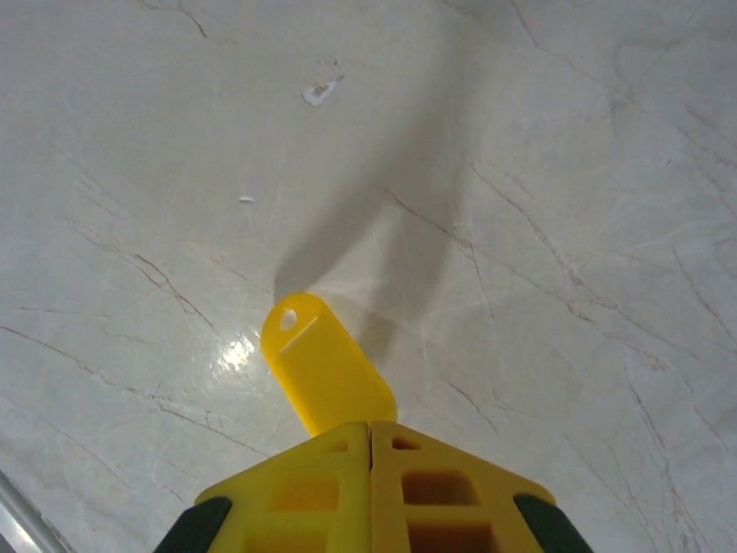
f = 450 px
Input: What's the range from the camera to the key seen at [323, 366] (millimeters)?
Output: Depth: 112 mm.
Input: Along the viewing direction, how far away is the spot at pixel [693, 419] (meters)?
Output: 0.106 m, roughly.
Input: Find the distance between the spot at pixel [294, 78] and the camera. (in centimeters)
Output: Somewhere near 12.0 cm.
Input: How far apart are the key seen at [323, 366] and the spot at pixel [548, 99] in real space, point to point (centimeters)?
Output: I'd say 8.5 cm.
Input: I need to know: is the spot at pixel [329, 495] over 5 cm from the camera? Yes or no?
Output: yes
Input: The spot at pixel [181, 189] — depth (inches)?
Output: That's 5.1 in.
